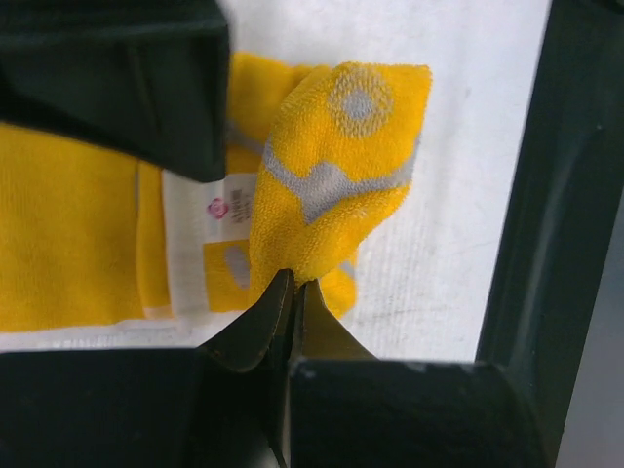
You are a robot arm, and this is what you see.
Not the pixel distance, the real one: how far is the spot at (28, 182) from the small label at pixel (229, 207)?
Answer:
7.8 centimetres
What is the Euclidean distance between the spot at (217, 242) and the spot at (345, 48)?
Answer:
11.9 centimetres
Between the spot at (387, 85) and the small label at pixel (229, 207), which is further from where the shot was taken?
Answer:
the small label at pixel (229, 207)
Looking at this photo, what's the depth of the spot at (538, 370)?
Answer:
31.8 centimetres
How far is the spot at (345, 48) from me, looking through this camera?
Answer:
19.7 centimetres
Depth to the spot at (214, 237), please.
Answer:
17.6 centimetres
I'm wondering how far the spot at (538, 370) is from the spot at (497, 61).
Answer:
24.7 centimetres
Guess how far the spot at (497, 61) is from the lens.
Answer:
24.1 centimetres
